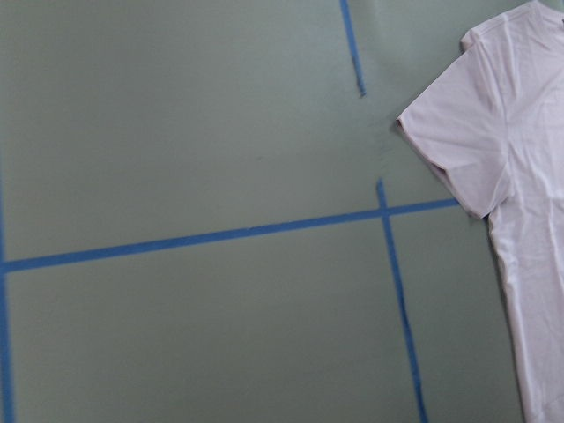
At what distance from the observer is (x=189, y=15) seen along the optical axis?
0.47 m

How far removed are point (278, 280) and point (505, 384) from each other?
1.037ft

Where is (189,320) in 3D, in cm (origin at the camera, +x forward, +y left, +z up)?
(41.1, 9.4, -10.7)

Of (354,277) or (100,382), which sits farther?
(354,277)

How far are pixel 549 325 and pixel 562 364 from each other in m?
0.05

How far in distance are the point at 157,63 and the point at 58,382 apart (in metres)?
0.33

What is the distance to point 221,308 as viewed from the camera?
42.2 centimetres

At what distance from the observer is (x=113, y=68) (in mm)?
431

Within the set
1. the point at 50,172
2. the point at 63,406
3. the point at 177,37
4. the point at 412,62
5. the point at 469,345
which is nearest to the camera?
the point at 63,406

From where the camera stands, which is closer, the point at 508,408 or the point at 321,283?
the point at 321,283

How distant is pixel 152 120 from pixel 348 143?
0.23 m

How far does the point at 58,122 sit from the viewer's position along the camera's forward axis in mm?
407

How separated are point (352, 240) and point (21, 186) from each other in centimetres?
34.6

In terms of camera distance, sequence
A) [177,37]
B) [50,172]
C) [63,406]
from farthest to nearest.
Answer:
[177,37], [50,172], [63,406]

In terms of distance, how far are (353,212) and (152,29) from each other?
12.00 inches

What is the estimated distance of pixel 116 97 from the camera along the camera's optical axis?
1.402 ft

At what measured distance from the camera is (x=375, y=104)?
0.52 metres

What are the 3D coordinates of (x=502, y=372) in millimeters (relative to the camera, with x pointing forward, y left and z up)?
(504, -272, -196)

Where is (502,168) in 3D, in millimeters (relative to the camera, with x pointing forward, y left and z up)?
(554, -298, 61)

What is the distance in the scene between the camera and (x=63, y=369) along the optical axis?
0.37 meters

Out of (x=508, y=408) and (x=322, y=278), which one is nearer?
(x=322, y=278)

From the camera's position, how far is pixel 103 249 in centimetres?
40.0

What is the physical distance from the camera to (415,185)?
51.3cm
